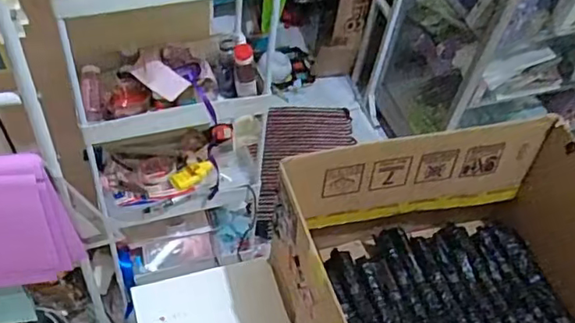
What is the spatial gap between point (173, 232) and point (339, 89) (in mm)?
1031

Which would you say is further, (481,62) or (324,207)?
(481,62)

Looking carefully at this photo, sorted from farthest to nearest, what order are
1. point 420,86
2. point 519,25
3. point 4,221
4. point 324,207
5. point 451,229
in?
point 420,86, point 519,25, point 4,221, point 451,229, point 324,207

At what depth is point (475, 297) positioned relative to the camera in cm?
87.2

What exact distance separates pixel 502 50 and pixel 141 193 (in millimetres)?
963

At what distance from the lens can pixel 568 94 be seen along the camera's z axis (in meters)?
1.863

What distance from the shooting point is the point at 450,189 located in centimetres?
88.4

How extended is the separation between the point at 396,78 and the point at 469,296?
1.188 metres

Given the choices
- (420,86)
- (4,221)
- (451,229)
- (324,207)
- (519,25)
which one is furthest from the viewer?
(420,86)

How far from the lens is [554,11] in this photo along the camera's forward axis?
151.4 centimetres

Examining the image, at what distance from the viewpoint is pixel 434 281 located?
2.908 ft

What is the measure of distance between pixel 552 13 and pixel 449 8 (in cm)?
26.1

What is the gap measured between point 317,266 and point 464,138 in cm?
30.4

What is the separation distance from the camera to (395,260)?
0.903 metres

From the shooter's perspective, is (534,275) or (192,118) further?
(192,118)

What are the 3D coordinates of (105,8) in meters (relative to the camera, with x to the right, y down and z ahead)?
(-0.261, -0.218, 0.831)

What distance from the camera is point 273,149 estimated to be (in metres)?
2.108

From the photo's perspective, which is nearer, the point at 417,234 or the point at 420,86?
the point at 417,234

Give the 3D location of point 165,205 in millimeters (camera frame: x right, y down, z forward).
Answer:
(-248, 89, 1154)

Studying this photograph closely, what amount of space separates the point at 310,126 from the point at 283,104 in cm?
12.5

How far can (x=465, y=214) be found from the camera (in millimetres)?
988

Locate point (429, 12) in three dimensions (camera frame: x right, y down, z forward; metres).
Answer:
(0.398, -0.418, 1.751)

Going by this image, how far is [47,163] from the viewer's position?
929 mm
